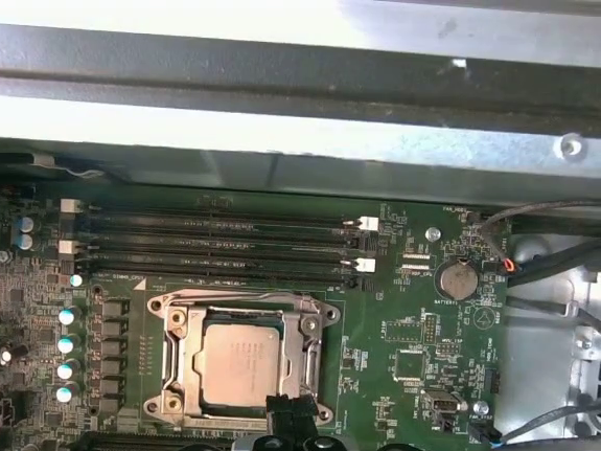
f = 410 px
A list of the two items meant to run from right to left was accidentally written left to right. Which item heads that mistaken list, the coin battery seen at 456,277 or the cpu? Answer: the cpu
Would cropping away the left half of the photo leave the coin battery seen at 456,277 in it? Answer: yes
If you could just squeeze the cpu through an opening, would the coin battery seen at 456,277 make it through that same opening? Answer: yes
After mirroring the image left-to-right, which would appear higher, the coin battery seen at 456,277 or the cpu? Answer: the coin battery
